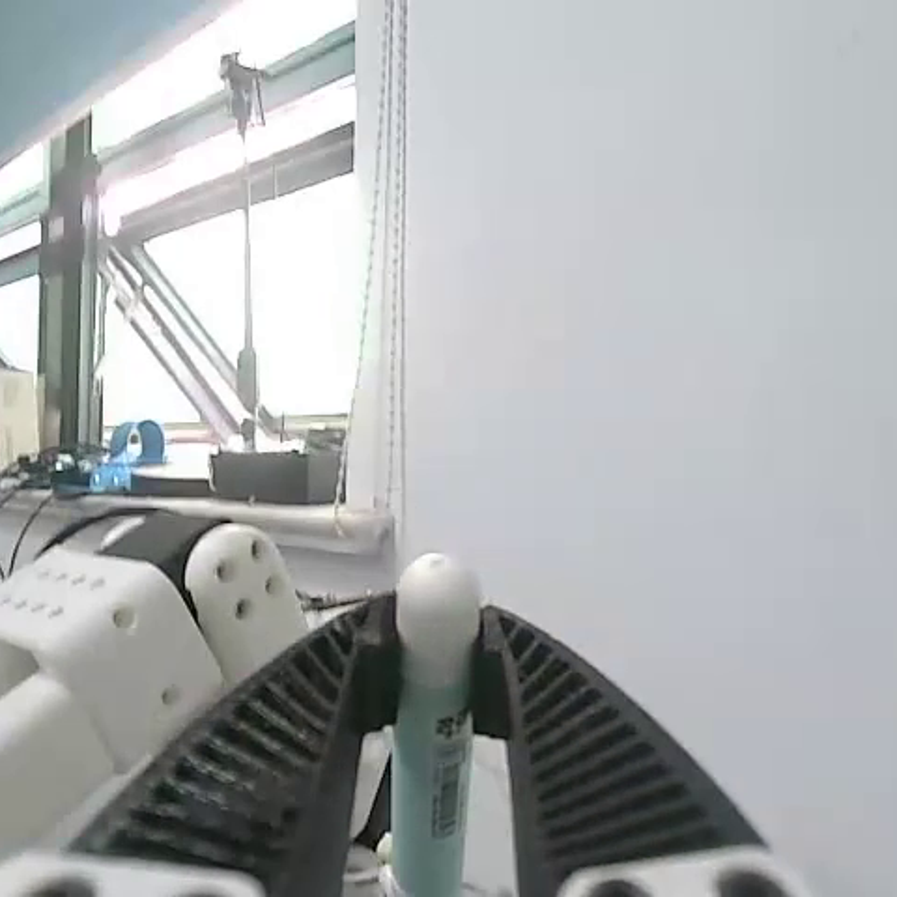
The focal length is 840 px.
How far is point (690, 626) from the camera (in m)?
0.53
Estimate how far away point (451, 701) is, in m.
0.12
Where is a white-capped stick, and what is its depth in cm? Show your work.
Position in the image: (436, 765)
Opposite edges: (396, 724), (472, 726)
Apparent span = √((472 − 396)² + (726 − 724)²) = 76 px
Actual span ≈ 1.2 cm
Distance = focal length × actual span / apparent span = 840 × 1.2 / 76 = 13.3 cm
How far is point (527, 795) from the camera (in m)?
0.09
